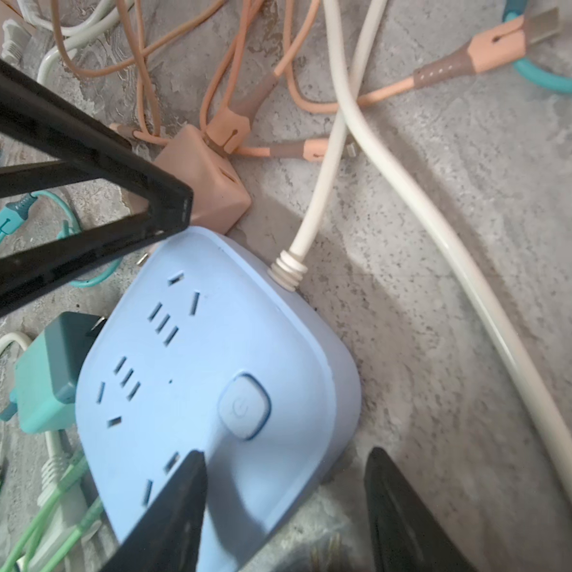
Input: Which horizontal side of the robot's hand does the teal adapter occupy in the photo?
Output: Left
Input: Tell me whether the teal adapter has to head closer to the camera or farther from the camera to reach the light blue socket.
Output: Closer
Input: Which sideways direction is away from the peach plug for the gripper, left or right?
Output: Right
